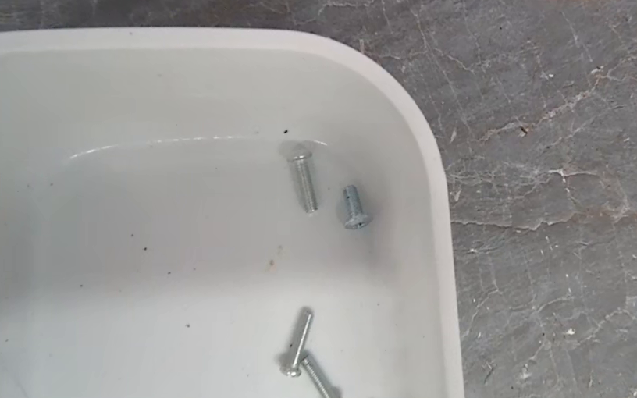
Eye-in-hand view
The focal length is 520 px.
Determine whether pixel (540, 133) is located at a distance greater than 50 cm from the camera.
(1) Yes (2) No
2

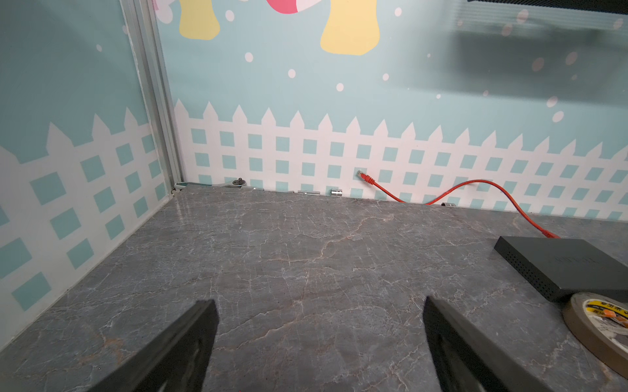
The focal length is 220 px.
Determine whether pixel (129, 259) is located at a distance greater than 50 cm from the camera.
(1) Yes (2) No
2

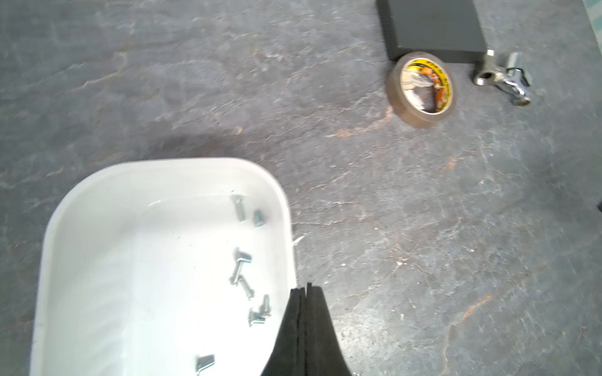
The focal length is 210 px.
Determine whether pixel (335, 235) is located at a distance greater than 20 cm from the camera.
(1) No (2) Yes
2

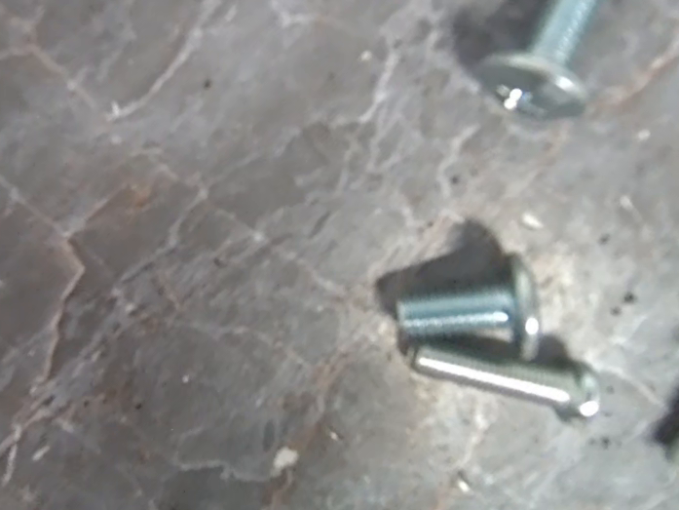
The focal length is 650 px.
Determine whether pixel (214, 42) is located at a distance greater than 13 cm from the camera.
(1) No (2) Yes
1

